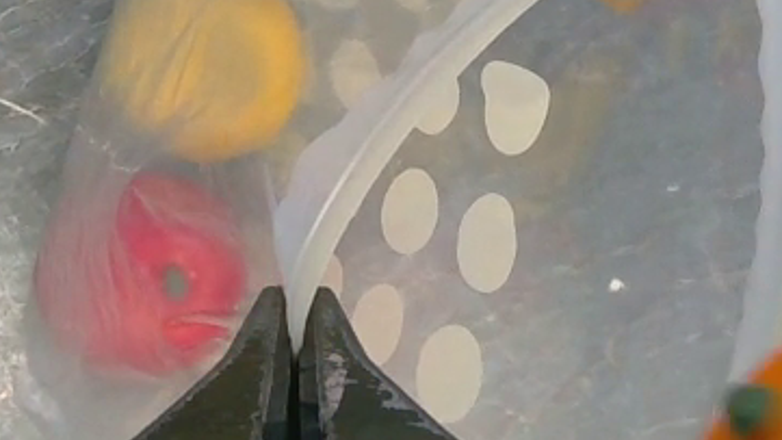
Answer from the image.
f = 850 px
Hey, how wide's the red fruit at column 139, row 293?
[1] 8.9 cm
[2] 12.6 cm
1

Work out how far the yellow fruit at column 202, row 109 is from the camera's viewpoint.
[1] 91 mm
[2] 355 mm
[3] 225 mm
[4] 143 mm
2

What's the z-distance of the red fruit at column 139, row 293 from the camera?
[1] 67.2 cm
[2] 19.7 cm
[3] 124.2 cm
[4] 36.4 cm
4

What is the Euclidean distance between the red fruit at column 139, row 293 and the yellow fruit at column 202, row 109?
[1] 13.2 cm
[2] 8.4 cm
2

